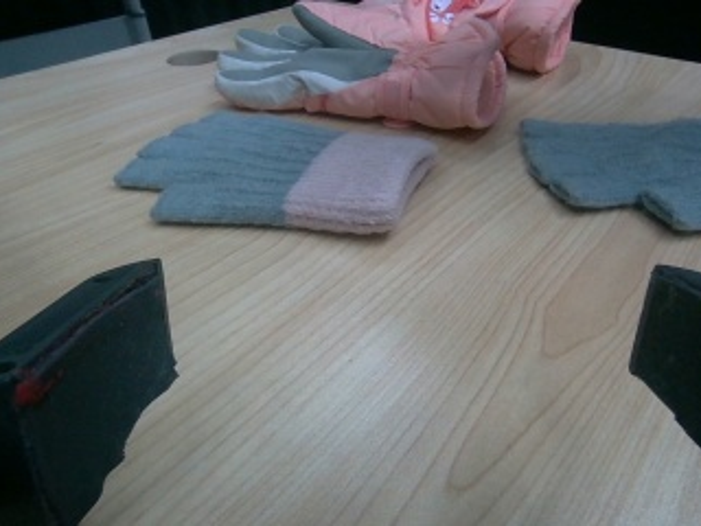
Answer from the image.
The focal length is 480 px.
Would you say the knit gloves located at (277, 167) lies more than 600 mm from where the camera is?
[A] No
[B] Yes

[A]

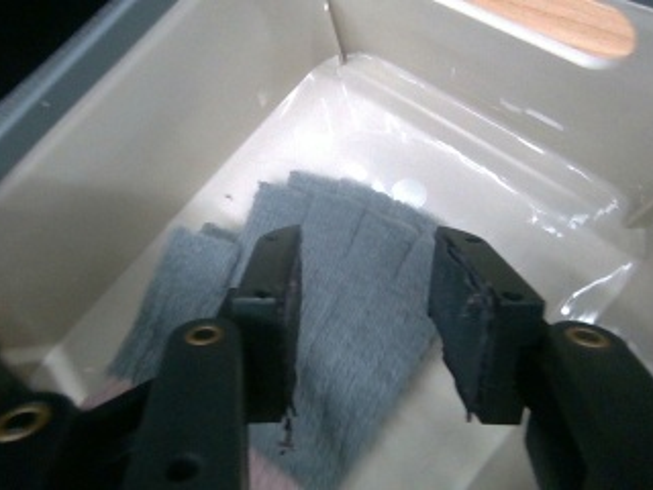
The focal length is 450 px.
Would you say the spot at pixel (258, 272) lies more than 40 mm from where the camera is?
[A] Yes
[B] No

[A]

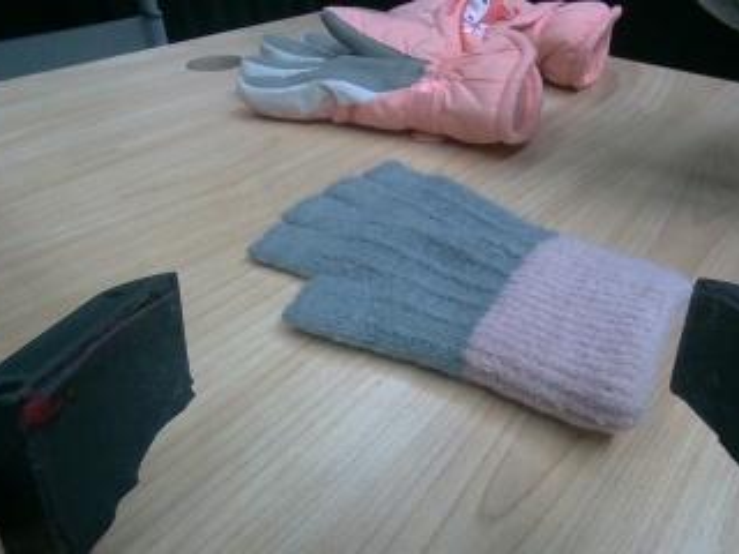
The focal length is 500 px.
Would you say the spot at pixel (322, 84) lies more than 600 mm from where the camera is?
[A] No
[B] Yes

[A]

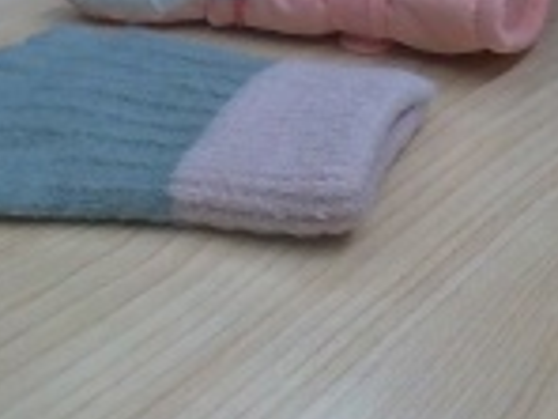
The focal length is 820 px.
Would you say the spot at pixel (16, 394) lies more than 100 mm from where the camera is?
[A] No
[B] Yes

[B]

